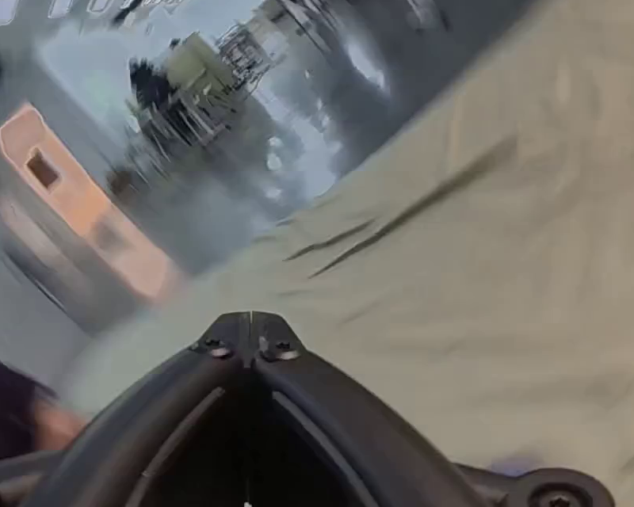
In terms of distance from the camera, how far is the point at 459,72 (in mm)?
2214

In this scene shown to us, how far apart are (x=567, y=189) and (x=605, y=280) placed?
167 millimetres

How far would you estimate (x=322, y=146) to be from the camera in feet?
8.954

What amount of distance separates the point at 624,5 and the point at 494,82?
0.334 metres

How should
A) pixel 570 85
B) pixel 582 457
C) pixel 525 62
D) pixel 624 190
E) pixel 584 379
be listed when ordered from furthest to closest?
pixel 525 62, pixel 570 85, pixel 624 190, pixel 584 379, pixel 582 457

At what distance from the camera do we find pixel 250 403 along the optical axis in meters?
0.095

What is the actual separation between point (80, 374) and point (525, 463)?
3.301 feet

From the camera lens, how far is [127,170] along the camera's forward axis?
20.667ft

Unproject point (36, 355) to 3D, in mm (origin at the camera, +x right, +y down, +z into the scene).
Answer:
(-1551, 682, 2251)

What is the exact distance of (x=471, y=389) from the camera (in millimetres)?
452

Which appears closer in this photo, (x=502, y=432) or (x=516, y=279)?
(x=502, y=432)

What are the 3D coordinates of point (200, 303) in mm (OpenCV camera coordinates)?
(-247, 115, 960)

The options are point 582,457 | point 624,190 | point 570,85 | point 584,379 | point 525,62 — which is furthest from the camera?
point 525,62

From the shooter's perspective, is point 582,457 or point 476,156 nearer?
point 582,457

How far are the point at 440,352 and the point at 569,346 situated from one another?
149mm

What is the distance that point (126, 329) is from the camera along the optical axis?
108.5 centimetres

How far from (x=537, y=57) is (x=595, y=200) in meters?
0.469

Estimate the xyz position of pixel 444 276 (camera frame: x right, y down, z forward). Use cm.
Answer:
(17.1, 3.6, 59.9)

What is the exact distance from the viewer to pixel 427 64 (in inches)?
101.86

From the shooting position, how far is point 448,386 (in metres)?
0.472

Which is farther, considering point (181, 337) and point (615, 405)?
point (181, 337)

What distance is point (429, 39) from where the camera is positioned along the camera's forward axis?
9.647ft

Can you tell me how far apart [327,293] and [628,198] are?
0.457 meters
